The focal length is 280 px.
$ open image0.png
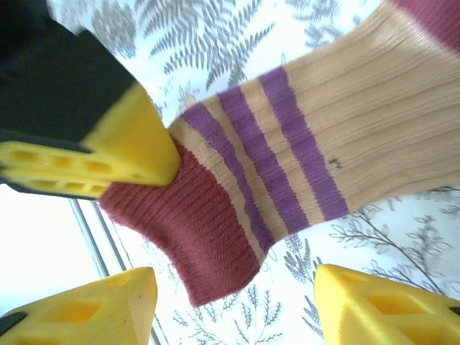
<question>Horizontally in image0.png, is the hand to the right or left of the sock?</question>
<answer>left</answer>
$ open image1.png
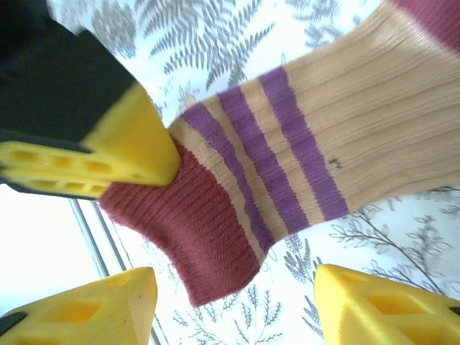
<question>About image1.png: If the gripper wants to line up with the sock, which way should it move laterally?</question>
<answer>right</answer>
